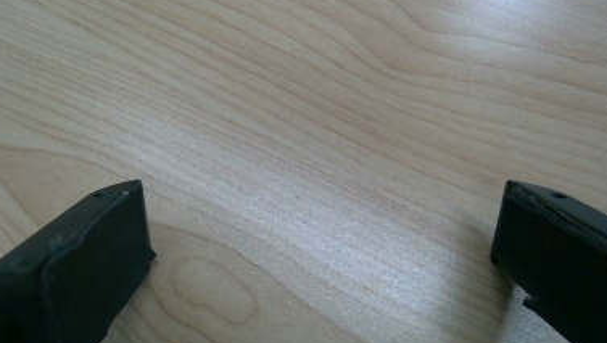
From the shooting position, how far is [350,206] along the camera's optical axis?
104 mm

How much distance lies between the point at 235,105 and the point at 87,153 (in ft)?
0.163

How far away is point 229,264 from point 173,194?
0.028 metres

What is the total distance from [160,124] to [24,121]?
0.046 metres

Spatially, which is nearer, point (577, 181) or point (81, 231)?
point (81, 231)

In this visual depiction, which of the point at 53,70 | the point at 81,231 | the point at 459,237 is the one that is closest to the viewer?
the point at 81,231

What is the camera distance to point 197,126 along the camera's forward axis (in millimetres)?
114

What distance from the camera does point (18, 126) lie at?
4.39 inches

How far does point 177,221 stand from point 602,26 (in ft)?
0.568

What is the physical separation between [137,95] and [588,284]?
0.425ft

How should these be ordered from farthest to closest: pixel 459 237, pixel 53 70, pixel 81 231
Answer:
pixel 53 70, pixel 459 237, pixel 81 231

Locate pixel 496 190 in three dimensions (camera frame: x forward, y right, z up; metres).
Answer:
(0.108, 0.058, -0.006)

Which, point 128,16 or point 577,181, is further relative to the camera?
point 128,16

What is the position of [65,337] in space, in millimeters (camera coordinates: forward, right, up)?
(56, -39, -27)

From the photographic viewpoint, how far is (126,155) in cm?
10.8

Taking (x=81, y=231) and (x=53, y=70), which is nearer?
(x=81, y=231)

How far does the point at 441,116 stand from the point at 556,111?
40mm

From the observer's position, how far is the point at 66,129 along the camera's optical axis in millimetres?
112

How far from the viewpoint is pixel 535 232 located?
0.240 ft

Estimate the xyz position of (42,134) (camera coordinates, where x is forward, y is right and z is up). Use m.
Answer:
(0.110, -0.085, 0.012)

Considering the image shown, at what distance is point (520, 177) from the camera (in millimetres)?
110

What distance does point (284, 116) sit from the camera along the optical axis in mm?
117

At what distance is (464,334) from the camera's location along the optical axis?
0.294ft
